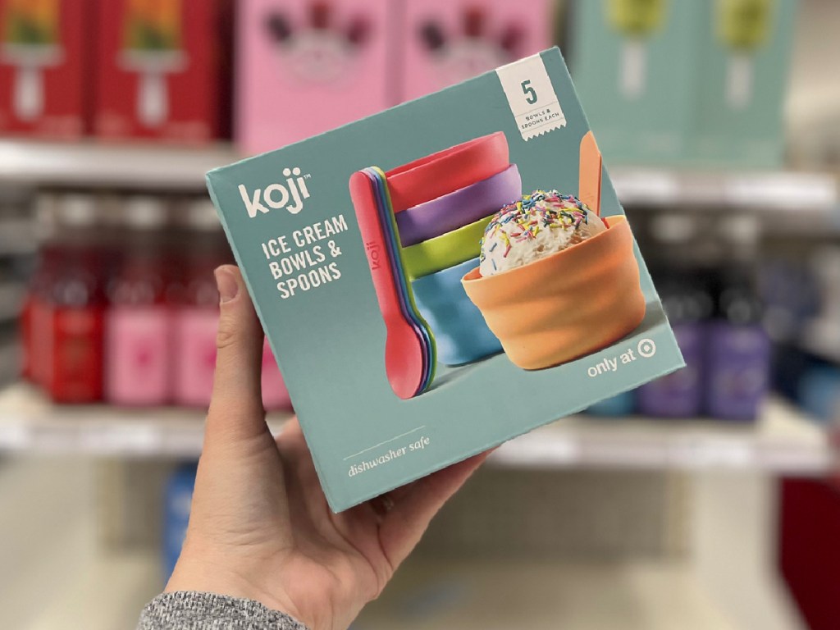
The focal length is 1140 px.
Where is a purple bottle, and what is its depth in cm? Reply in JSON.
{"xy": [737, 353], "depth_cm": 102.3}
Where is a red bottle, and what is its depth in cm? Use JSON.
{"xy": [75, 307], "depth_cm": 103.3}
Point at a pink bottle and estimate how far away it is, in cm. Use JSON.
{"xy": [139, 312], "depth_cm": 102.7}
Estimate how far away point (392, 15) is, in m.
0.975
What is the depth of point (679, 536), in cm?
128.5
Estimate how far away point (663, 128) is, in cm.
97.5
